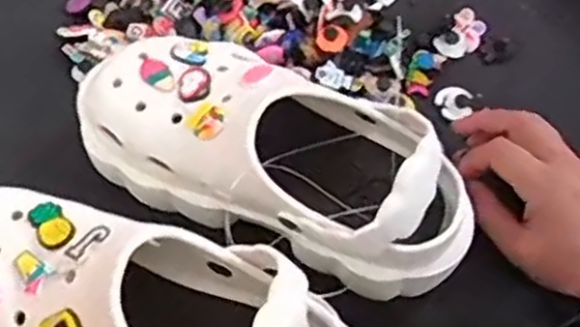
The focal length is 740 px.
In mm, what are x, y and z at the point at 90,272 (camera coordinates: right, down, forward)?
(-102, 56, 388)

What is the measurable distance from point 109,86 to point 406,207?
0.666 feet

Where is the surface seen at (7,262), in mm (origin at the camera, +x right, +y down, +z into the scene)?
(-151, 53, 408)

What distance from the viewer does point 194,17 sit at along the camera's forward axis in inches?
22.80

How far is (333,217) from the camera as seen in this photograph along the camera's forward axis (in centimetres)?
41.9

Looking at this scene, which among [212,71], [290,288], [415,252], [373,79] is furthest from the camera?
[373,79]

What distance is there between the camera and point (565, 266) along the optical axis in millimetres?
458

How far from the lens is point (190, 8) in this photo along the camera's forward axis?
0.58 metres

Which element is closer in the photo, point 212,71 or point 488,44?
point 212,71

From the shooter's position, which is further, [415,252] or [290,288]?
[415,252]

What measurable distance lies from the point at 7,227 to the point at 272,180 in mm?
149

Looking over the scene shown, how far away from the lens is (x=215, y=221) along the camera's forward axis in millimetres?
481

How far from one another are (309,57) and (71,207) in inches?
8.43

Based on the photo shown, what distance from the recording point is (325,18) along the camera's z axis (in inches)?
22.38

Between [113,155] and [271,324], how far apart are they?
181 mm

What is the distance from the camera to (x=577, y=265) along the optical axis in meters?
0.46

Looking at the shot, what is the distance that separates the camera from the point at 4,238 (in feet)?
1.36

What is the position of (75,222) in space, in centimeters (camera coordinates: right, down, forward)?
(-11.8, 3.2, 41.6)

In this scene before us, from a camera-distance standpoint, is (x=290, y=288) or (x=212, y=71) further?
(x=212, y=71)

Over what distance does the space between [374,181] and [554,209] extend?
0.11 meters

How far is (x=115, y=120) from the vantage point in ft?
1.54

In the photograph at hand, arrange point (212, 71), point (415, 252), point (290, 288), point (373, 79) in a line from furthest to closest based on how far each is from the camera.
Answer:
point (373, 79) → point (212, 71) → point (415, 252) → point (290, 288)

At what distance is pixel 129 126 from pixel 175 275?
99mm
